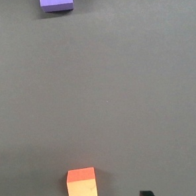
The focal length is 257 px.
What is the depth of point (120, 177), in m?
0.60
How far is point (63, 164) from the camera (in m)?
0.60
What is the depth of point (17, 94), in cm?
56.9
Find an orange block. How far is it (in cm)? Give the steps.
Pixel: (82, 187)
Opposite edges: (67, 190), (97, 186)
Apparent size = √((97 - 67)² + (190 - 186)²) = 30 px
True size ≈ 6.4 cm
Depth = focal length · true size / apparent size = 257 · 6.4 / 30 = 54.8 cm
